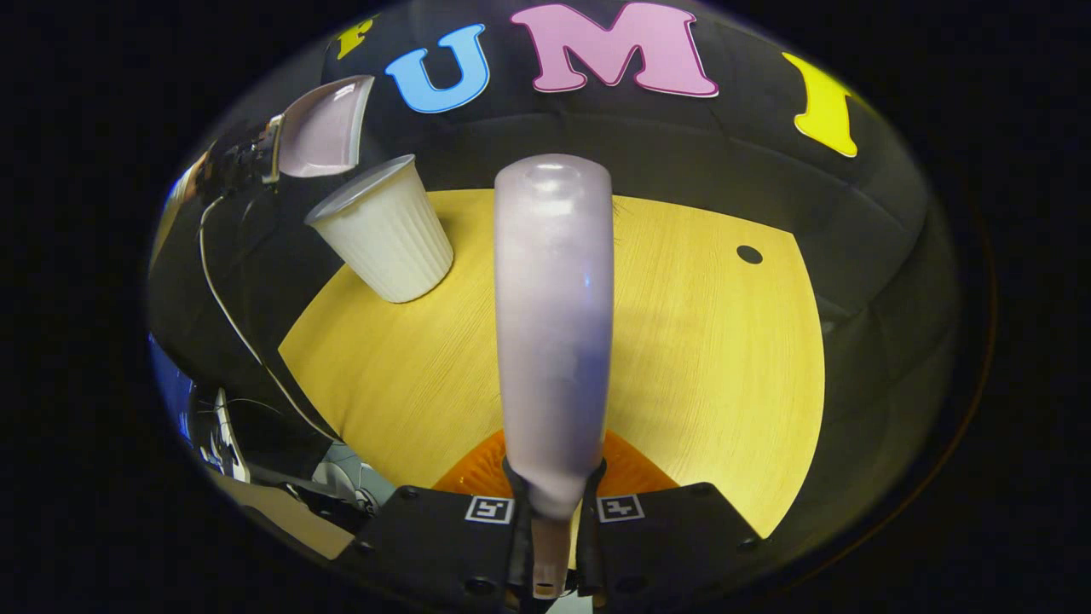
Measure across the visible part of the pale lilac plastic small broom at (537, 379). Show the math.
True size: about 3.8 cm
Opposite edges: (499, 379), (608, 379)
Apparent size = 608 - 499 = 109 px
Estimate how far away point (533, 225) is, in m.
0.074
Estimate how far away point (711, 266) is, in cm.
28.5
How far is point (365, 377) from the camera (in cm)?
28.1
